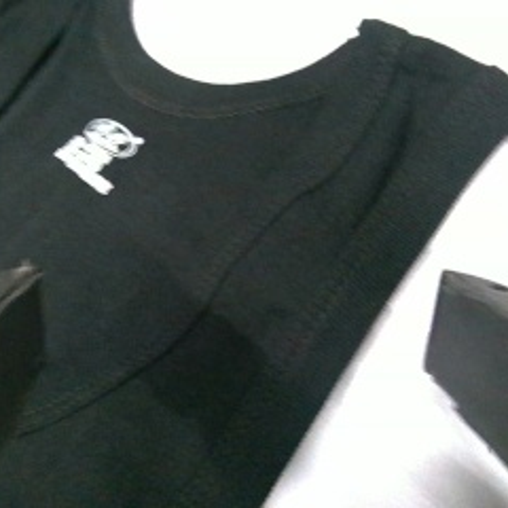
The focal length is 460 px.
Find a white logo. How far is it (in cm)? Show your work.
Position in the image: (104, 142)
Edge pixels: (78, 176), (119, 122)
Size in the image = √((119 − 78)² + (176 − 122)²) = 68 px
Actual size ≈ 2.3 cm
Distance from the camera = focal length × actual size ÷ size in the image = 460 × 2.3 ÷ 68 = 15.6 cm
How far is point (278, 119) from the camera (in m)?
0.136
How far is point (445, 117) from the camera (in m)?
0.118
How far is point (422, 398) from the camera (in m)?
0.102
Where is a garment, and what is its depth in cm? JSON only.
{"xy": [221, 212], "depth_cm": 13.0}
